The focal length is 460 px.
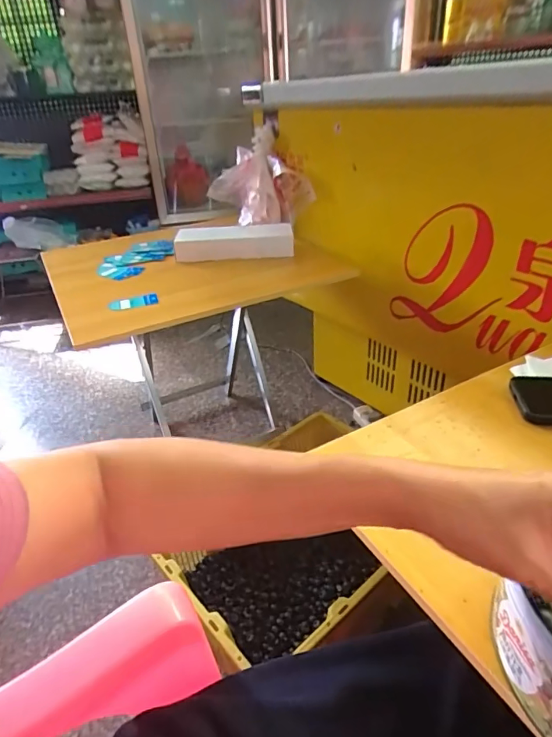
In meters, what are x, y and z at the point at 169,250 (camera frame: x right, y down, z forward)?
(-0.264, -0.291, 1.133)

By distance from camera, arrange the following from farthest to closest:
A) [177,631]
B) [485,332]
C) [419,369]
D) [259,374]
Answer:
[259,374] > [419,369] > [485,332] > [177,631]

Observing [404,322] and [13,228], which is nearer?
[404,322]

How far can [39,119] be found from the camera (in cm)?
204.7

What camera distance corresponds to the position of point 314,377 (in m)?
1.563

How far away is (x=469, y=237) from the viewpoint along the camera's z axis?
852mm

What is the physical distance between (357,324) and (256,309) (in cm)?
57.6

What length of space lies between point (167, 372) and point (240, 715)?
4.482 feet

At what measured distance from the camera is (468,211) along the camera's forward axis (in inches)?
32.43

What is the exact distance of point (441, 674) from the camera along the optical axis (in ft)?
1.358

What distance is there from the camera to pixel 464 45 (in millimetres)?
1827

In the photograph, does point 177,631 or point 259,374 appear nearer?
point 177,631

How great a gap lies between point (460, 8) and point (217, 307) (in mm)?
1853

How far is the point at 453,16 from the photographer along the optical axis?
1.904 metres

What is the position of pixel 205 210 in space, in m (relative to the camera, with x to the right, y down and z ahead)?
(-0.310, -0.690, 2.011)

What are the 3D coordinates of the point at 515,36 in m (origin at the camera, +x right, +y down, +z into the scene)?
(0.915, -1.268, 1.804)

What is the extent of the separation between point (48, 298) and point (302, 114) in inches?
69.99

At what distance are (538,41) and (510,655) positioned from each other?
2.158 meters

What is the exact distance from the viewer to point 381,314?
4.027 feet

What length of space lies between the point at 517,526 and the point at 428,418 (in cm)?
30.9

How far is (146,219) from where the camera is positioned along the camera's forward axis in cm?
222.3

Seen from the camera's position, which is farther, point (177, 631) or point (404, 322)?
point (404, 322)

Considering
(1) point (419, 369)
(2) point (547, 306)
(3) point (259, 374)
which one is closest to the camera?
(2) point (547, 306)
